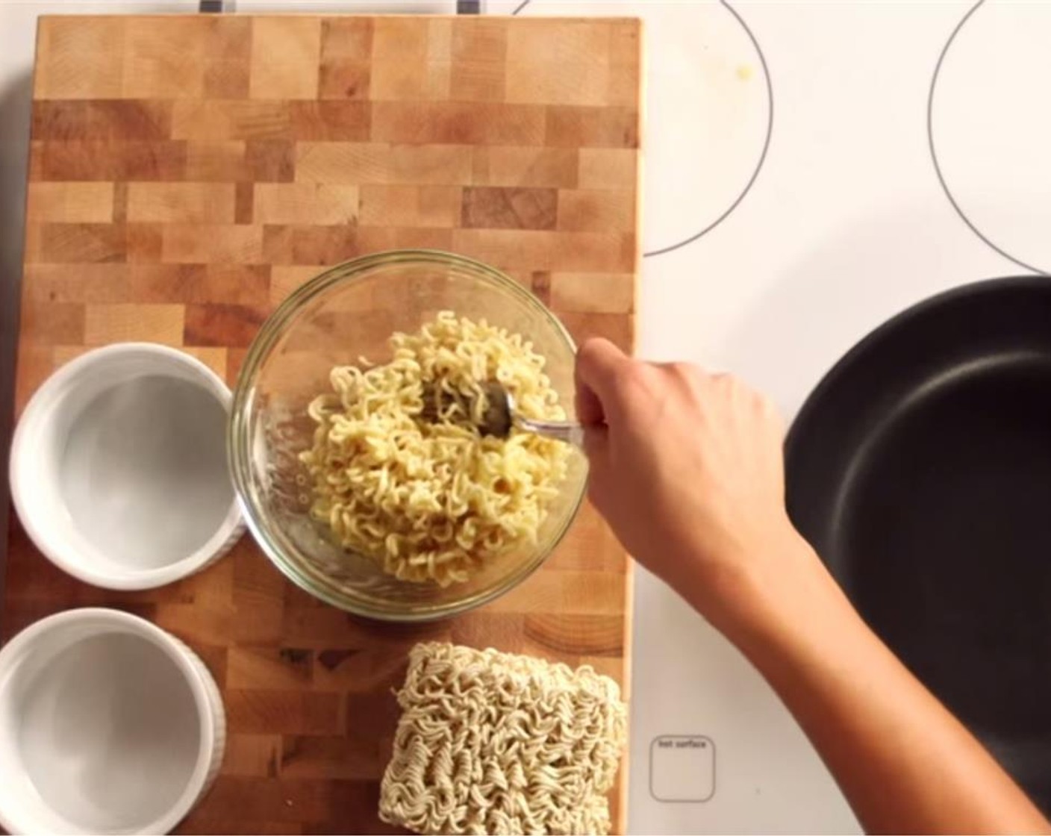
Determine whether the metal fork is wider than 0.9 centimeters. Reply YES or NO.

YES.

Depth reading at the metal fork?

Approximately 73.2 centimeters.

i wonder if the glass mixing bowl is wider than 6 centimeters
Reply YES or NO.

YES.

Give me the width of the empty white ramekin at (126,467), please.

Approximately 10.8 centimeters.

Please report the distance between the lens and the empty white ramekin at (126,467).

Approximately 79.8 centimeters.

